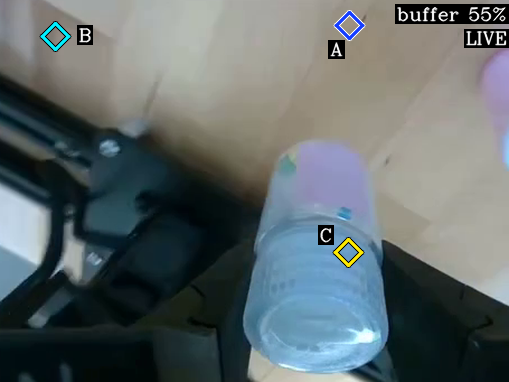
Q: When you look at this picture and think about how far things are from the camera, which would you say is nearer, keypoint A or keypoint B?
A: Keypoint A.
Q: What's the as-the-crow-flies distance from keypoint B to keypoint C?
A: About 20.1 centimetres.
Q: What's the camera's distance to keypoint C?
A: About 8.1 centimetres.
